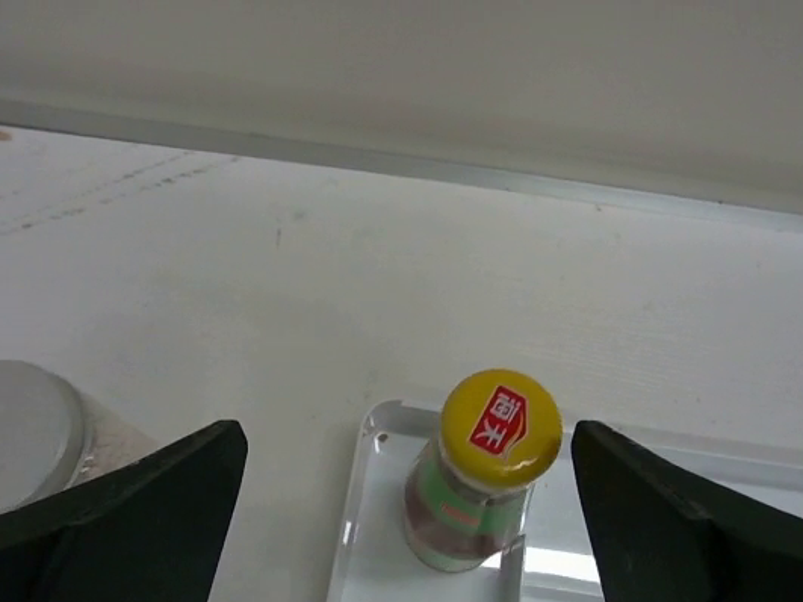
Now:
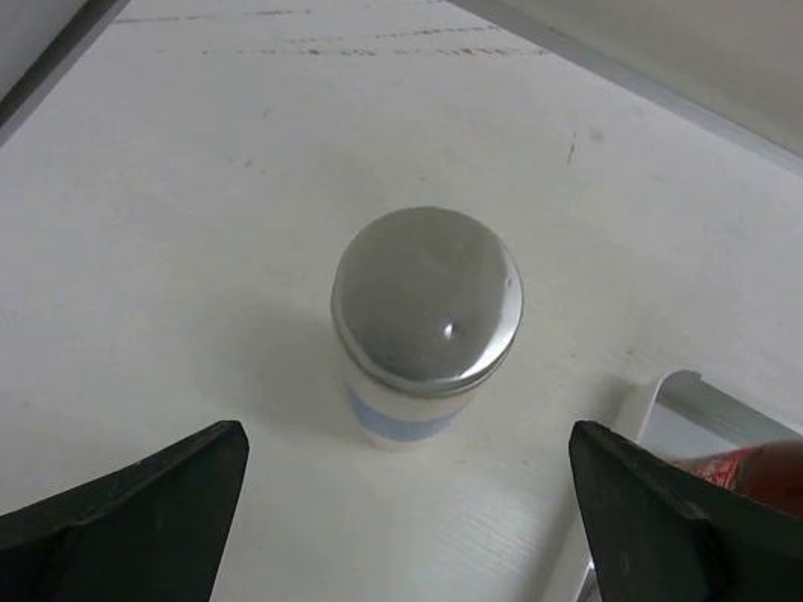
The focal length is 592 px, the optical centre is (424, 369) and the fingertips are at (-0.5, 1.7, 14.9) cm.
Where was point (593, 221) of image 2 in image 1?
[307, 290]
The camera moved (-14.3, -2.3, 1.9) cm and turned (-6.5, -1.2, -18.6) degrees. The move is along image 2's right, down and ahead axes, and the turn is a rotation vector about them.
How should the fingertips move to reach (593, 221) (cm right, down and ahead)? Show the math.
Same point in image 1: (307, 290)
Lens distortion: small
Corrected for the turn = (307, 290) rotated by (6.5, 1.2, 18.6) degrees = (360, 190)
Disparity in x = 360 - 593 = -233 px
Pixels from centre = 360 - 424 = -64 px
Depth = (focal length * move right - pixels from centre * move ahead) / disparity = (592 * (-14.3) - (-64) * 1.9) / (-233) = (-8465.6 - (-121.6)) / (-233) = -8344 / (-233) = 35.8 cm
Right of the camera = (x - centre x) * depth / focal length = (593 - 424) * 35.8 / 592 = 10.2 cm
Down from the camera = (y - centre y) * depth / focal length = (221 - 369) * 35.8 / 592 = -8.9 cm
From the fingertips = (right, down, depth) - fingertips = (10.2, -8.9, 35.8) - (-0.5, 1.7, 14.9) = (10.7, -10.6, 20.9) cm
Is that point where the fingertips would close? no
